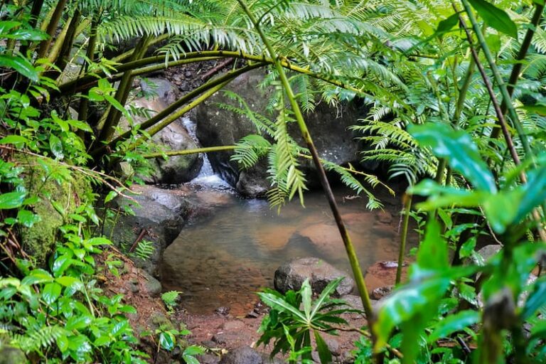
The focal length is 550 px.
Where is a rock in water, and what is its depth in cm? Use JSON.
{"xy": [314, 275], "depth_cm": 329.9}
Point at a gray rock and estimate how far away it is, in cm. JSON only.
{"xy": [241, 127], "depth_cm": 505.5}
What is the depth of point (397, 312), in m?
0.970
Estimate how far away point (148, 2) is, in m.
1.892
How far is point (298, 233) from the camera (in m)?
4.164
